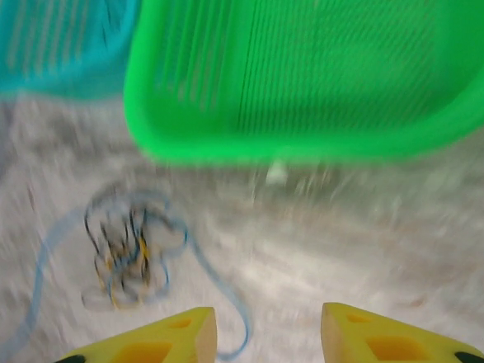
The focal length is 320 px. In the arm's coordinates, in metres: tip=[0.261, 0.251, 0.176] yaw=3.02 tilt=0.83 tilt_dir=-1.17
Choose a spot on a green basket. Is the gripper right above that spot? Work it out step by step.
Green basket: at (235, 80)
Where the gripper would land: (377, 294)
Error right in the image ≈ -0.113 m
Error up in the image ≈ 0.207 m
Image right, in the arm's axes = (cos(yaw), sin(yaw)) = (cos(3.02), sin(3.02)) = (-0.993, 0.121)
Image up, in the arm's axes = (-sin(yaw), cos(yaw)) = (-0.121, -0.993)
Move = error right × image right + error up × image up = -0.113 × (-0.993, 0.121) + 0.207 × (-0.121, -0.993) = (0.087, -0.219) m
New position = tip + move = (0.261, 0.251) + (0.087, -0.219) = (0.348, 0.032) m
Length of the move = √(0.087² + (-0.219)²) = 0.236 m
Lined up (within 0.02 m)? 0.236 ≥ 0.02, so no
